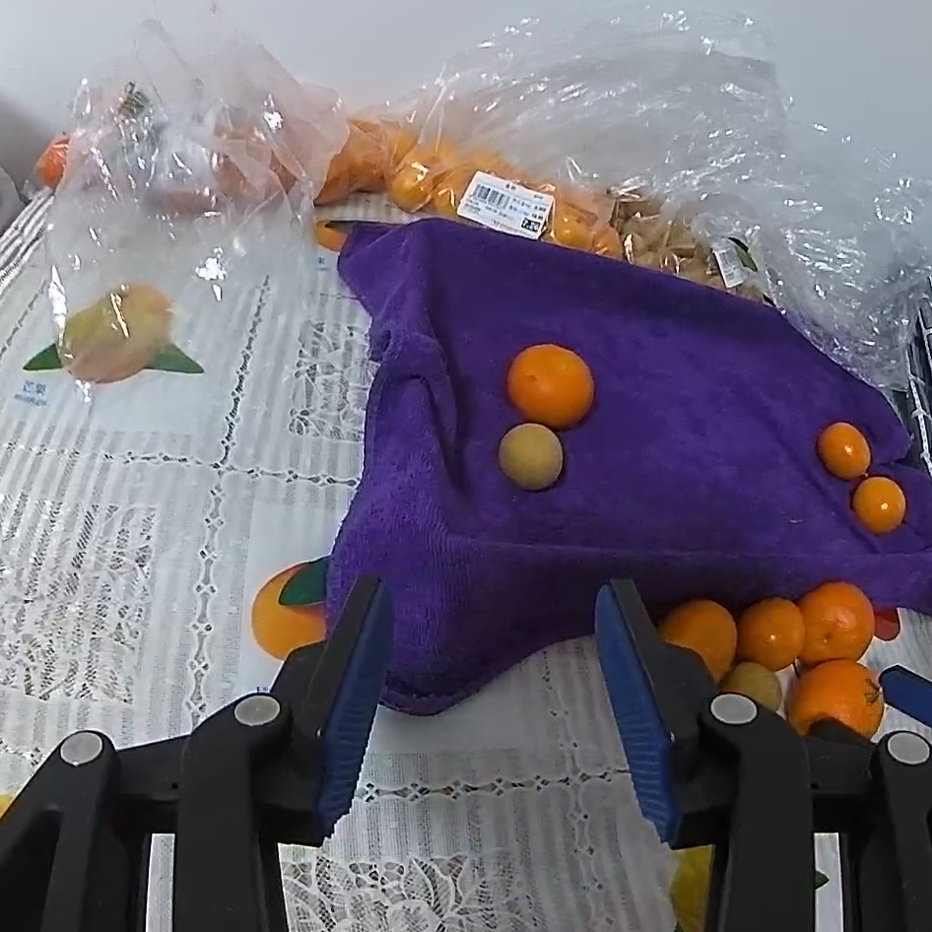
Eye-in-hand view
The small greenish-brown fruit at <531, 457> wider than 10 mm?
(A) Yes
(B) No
(A) Yes
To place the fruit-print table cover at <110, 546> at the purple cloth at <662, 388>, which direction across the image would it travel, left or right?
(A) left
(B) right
(B) right
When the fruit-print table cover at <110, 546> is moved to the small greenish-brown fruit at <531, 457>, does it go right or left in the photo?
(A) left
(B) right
(B) right
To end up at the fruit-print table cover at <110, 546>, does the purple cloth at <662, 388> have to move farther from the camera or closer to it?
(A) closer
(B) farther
(A) closer
